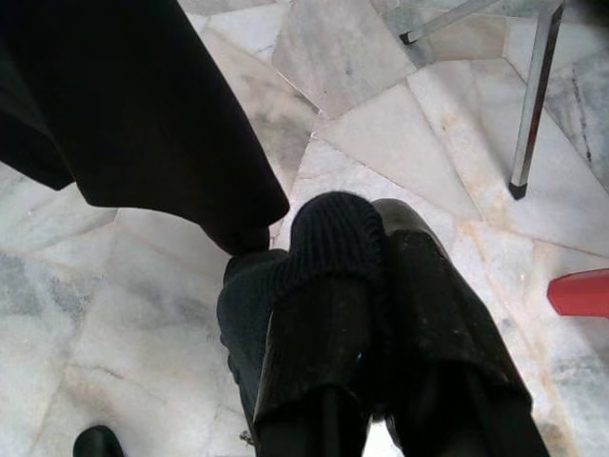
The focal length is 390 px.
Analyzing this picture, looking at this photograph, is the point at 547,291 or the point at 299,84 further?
the point at 299,84

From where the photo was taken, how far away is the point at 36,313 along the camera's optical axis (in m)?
0.687

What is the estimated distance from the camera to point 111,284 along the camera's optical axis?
0.701 metres

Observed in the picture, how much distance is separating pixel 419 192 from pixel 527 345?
335 millimetres

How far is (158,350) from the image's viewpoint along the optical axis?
2.179ft

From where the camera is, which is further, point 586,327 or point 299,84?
point 299,84

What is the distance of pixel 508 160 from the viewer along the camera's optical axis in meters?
0.784

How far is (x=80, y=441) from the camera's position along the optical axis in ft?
1.992

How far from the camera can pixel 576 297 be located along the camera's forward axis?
645 mm

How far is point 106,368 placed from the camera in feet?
2.153

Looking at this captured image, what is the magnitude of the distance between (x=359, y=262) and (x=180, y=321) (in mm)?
680

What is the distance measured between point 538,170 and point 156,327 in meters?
0.798

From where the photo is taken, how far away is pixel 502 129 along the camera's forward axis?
0.806 metres

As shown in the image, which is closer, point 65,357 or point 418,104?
point 65,357

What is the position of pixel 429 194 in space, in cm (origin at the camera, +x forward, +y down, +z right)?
(75.9, -5.6, 24.6)

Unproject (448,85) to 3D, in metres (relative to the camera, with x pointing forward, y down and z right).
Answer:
(0.836, -0.300, 0.313)

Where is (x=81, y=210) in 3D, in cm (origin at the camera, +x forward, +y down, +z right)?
(74.6, -2.3, -43.6)

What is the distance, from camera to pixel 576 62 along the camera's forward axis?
860mm

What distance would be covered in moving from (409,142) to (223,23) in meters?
0.508

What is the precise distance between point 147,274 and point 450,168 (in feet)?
2.045

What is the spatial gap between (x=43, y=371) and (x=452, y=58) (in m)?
1.018
